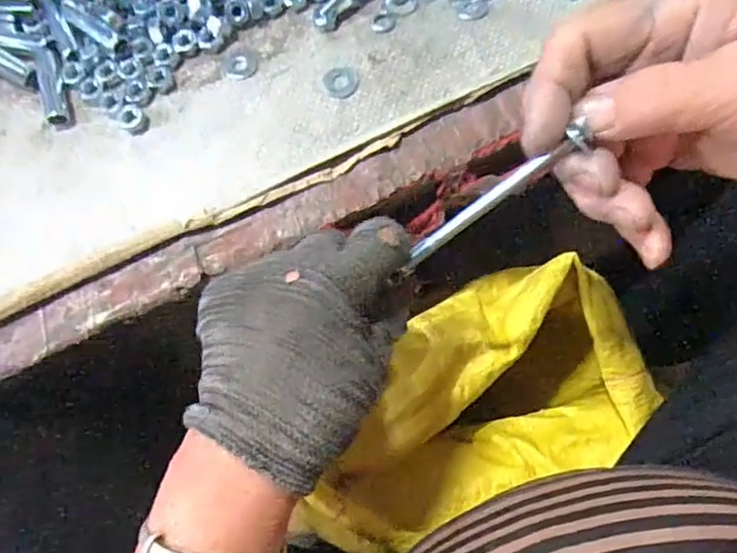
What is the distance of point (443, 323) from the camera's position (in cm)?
38.9

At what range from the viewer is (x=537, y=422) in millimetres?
425

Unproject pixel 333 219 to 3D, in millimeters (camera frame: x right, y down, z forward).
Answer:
(-19, -31, 309)

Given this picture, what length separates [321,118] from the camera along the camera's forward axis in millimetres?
316

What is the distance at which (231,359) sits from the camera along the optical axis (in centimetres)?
24.3

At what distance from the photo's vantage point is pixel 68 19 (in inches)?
12.64

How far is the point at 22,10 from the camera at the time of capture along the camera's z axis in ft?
1.063

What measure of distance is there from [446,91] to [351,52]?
59 mm

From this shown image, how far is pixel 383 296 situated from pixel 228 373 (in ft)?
0.245

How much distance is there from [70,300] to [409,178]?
0.188 metres

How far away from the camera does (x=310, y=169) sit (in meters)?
0.311

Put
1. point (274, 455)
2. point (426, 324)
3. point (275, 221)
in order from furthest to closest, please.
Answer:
point (426, 324), point (275, 221), point (274, 455)

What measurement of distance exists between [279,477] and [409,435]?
0.499 feet

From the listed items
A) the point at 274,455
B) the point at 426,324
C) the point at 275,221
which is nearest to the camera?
the point at 274,455

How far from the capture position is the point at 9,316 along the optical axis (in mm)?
295

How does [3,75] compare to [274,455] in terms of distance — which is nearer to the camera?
[274,455]

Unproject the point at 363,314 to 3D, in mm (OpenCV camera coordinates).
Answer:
(-2, 16, 239)

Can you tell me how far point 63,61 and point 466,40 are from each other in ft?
0.744

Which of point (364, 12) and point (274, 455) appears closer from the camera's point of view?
point (274, 455)

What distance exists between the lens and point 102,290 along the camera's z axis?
29.8 centimetres

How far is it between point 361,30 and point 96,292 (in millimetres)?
206

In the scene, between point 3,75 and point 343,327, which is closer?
point 343,327

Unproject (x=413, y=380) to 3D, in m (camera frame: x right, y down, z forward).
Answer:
(0.029, 0.067, 0.370)
